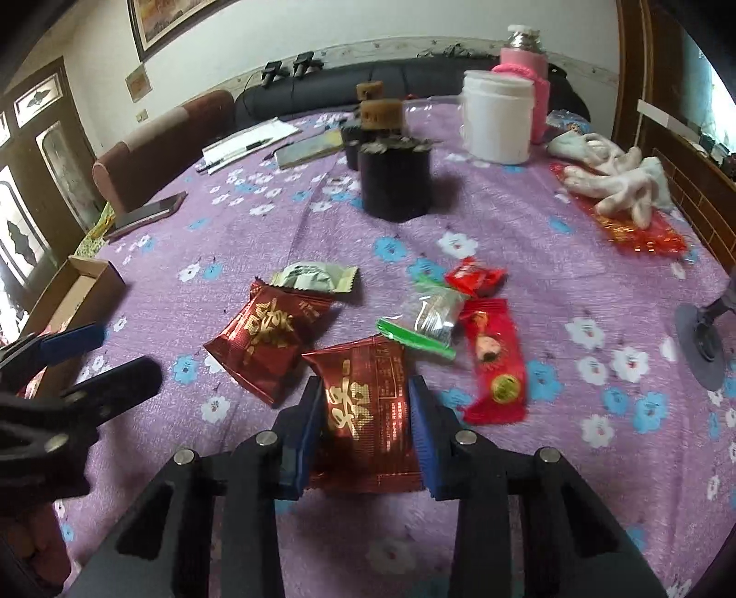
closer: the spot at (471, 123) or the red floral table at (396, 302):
can't see any red floral table
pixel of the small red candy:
(474, 278)
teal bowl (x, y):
teal bowl not visible
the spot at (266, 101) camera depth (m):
1.108
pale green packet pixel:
(317, 276)
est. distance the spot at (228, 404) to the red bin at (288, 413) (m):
no red bin in view
